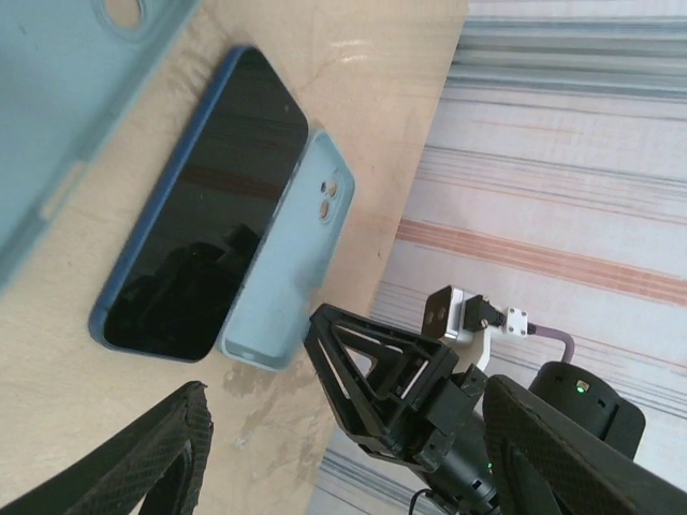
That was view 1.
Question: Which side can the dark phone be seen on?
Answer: left

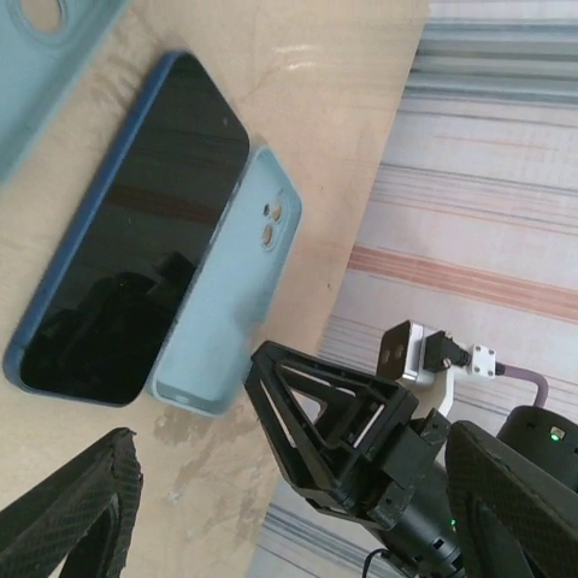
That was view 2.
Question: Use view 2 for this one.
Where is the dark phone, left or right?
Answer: left

